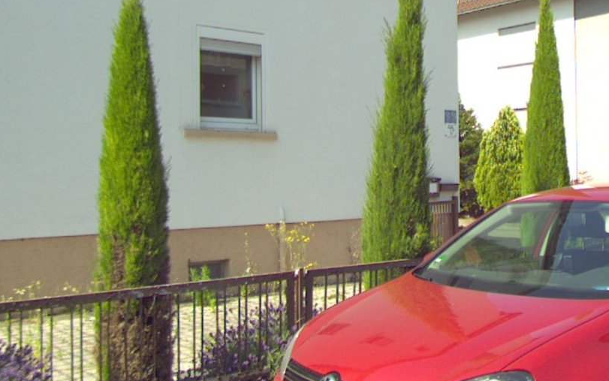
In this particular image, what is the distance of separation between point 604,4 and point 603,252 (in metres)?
19.2

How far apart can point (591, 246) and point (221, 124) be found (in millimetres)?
5192

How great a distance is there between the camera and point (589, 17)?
74.2 feet

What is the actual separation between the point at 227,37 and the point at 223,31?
0.10m

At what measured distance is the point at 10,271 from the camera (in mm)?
7706

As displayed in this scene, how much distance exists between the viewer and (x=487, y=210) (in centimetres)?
461

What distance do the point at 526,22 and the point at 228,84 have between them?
17103 mm

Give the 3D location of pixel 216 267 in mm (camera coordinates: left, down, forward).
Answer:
(1064, 911, 9286)

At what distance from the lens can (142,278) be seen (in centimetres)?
859

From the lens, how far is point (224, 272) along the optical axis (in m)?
9.39

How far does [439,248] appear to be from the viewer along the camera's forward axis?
4.45m

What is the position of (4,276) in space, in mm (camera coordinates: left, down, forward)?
(2975, 822, 7670)

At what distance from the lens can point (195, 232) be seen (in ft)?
29.5

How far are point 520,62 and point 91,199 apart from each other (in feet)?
64.1

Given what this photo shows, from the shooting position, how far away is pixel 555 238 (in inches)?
196

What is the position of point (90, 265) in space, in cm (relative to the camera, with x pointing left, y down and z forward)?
(229, 77, 823)

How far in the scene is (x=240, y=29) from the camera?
366 inches
